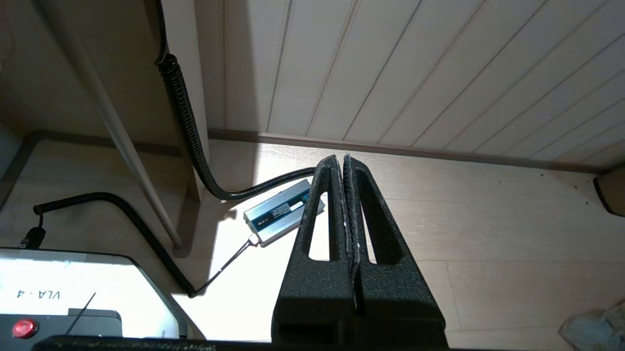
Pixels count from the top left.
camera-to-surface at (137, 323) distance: 0.524 m
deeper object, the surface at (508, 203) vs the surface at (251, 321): the surface at (508, 203)
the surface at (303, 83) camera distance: 0.795 m
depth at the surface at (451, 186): 1.101 m
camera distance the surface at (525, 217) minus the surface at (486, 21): 0.474 m
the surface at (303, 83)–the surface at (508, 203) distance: 0.859 m
